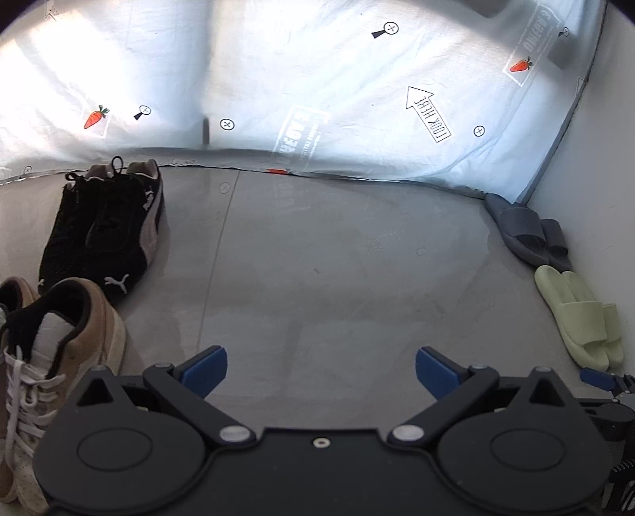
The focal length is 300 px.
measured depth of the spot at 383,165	23.6 inches
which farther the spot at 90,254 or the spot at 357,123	The spot at 357,123
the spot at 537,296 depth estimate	18.4 inches
